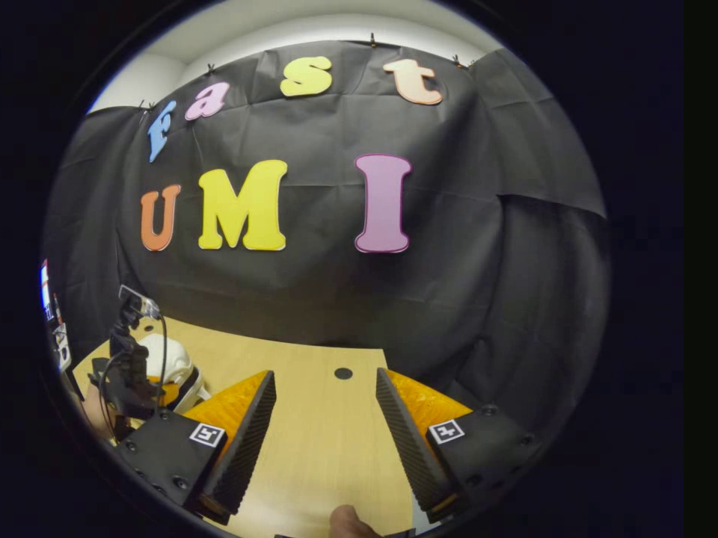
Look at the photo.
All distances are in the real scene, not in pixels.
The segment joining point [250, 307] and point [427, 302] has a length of 58.8 centimeters.
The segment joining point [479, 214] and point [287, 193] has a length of 61.1 centimeters.
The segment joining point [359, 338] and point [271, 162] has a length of 70.2 centimeters.
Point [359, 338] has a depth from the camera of 79.2 centimeters.
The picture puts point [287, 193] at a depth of 66.8 centimeters.
